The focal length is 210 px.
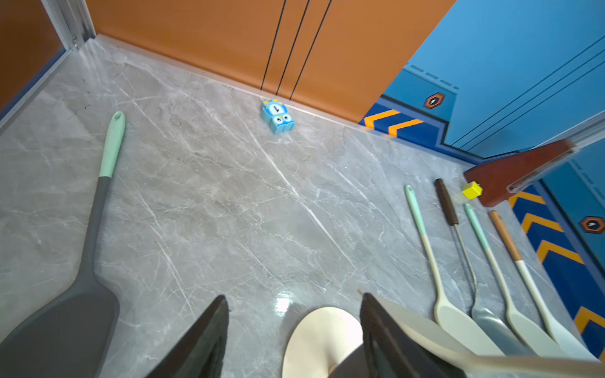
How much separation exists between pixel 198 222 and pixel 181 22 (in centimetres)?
35.1

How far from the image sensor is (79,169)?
272 millimetres

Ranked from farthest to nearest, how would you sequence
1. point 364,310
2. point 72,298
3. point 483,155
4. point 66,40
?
point 483,155 → point 66,40 → point 72,298 → point 364,310

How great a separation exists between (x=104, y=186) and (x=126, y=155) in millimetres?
54

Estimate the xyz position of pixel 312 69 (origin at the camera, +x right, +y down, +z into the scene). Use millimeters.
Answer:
(35, -238, 463)

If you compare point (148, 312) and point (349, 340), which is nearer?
point (148, 312)

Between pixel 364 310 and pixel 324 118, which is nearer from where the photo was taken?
pixel 364 310

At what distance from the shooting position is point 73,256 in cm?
23.3

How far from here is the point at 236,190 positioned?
33.9cm

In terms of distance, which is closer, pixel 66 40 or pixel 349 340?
pixel 349 340

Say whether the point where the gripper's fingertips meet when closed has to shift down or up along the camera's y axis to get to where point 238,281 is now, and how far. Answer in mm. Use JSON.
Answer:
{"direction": "down", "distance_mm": 68}

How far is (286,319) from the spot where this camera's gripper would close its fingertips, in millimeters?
219

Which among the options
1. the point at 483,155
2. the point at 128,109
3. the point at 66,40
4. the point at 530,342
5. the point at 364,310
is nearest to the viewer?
the point at 364,310

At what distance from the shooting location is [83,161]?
10.96 inches

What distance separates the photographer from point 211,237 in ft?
0.964

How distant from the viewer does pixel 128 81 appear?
358 millimetres

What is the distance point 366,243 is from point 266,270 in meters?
0.190

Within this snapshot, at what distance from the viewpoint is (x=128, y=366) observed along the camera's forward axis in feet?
0.691

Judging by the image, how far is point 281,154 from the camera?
41.0 centimetres

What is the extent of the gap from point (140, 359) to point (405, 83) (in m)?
0.629

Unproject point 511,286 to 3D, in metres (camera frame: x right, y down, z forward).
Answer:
(0.490, 0.216, 0.481)

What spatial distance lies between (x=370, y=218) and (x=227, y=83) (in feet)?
1.283

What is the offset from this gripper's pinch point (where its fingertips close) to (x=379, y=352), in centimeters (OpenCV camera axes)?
(3.1, 0.7, -1.7)

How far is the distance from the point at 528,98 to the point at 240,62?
0.702 meters

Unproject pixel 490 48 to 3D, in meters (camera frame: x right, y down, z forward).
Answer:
(0.393, -0.260, 0.427)

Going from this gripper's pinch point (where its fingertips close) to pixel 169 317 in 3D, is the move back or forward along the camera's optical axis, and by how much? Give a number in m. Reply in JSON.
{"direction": "forward", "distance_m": 0.143}

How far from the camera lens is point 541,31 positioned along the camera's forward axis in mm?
405
